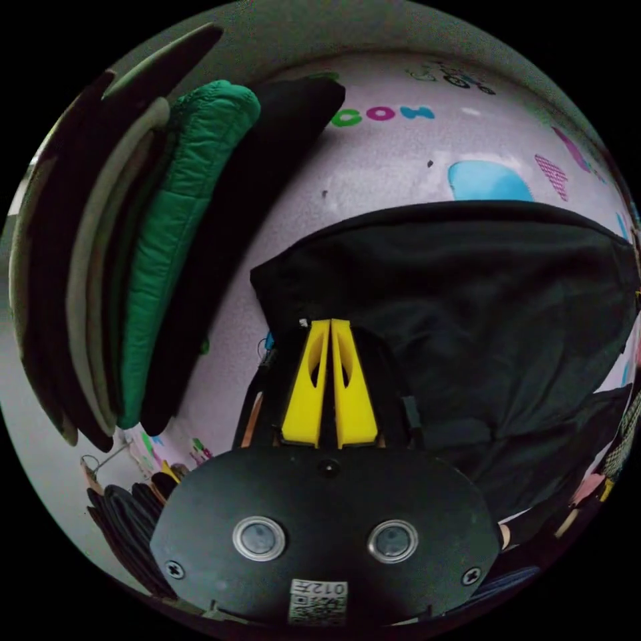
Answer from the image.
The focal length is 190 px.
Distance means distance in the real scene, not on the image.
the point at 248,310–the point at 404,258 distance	16.1 cm
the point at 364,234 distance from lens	14.6 cm
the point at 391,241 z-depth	14.1 cm
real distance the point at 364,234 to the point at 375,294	5.2 cm
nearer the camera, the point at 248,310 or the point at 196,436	the point at 248,310
